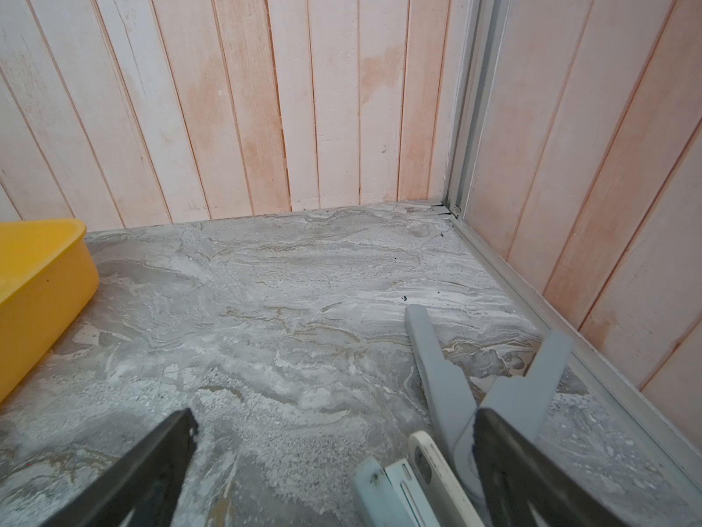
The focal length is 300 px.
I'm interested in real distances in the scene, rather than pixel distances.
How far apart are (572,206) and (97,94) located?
0.607m

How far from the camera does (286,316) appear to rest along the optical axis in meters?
0.289

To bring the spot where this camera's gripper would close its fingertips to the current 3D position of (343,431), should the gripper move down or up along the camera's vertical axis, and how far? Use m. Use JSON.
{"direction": "down", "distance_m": 0.057}

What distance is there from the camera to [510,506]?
0.083 metres

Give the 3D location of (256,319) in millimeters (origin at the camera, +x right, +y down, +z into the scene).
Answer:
(-94, 52, 286)

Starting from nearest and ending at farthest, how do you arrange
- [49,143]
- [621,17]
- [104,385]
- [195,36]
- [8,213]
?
1. [104,385]
2. [621,17]
3. [195,36]
4. [49,143]
5. [8,213]

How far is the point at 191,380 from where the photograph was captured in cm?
23.3

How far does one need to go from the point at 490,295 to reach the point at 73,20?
588mm

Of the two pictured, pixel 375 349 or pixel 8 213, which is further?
pixel 8 213

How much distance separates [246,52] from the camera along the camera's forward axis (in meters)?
0.387

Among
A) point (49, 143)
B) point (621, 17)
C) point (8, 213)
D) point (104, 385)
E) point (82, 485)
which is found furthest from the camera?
point (8, 213)

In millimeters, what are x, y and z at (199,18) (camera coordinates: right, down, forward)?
(-196, -294, 364)

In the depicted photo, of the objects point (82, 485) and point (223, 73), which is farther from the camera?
point (223, 73)

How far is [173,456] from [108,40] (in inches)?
19.82

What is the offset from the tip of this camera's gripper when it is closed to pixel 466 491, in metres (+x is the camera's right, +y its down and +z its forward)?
(0.064, 0.061, 0.062)

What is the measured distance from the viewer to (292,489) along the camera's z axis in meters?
0.176

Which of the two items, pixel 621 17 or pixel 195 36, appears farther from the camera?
pixel 195 36

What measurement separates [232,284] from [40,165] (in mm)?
386

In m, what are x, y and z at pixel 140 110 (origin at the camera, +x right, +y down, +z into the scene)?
(-0.303, -0.205, 0.403)

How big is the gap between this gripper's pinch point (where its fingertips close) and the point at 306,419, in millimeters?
128

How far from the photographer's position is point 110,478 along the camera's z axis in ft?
0.214

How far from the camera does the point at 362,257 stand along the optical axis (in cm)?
36.8

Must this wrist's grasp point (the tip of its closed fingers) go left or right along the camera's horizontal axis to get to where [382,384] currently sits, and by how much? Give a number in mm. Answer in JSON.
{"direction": "right", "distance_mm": 29}

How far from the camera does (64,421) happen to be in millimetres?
208

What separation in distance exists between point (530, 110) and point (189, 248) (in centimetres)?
45.8

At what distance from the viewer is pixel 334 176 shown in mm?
478

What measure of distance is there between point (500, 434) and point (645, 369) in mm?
267
